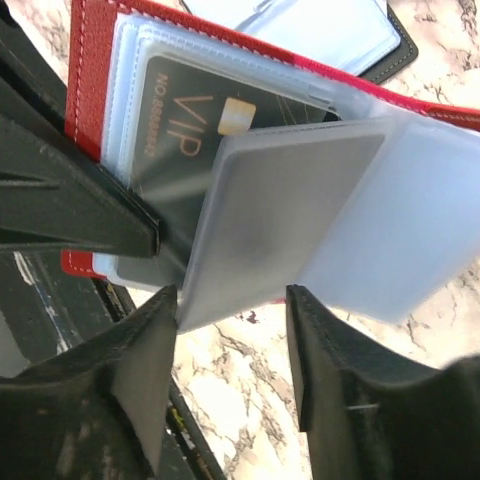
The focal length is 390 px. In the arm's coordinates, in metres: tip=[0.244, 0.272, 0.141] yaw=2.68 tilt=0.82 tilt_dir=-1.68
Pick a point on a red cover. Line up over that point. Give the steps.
Red cover: at (93, 15)
Where the gripper would land: (237, 294)
Gap right in the image ≈ -0.015 m
Gap up in the image ≈ 0.082 m
Image right, in the arm's axes = (cos(yaw), sin(yaw)) = (cos(2.68), sin(2.68)) = (-0.895, 0.445)
Image up, in the arm's axes = (-sin(yaw), cos(yaw)) = (-0.445, -0.895)
Move = gap right × image right + gap up × image up = -0.015 × (-0.895, 0.445) + 0.082 × (-0.445, -0.895) = (-0.023, -0.080) m
Goal = tip + move = (0.244, 0.272) + (-0.023, -0.080) = (0.221, 0.192) m
Distance to move = √((-0.023)² + (-0.080)²) = 0.083 m
Lined up before the move (within 0.02 m)? 0.083 ≥ 0.02, so no
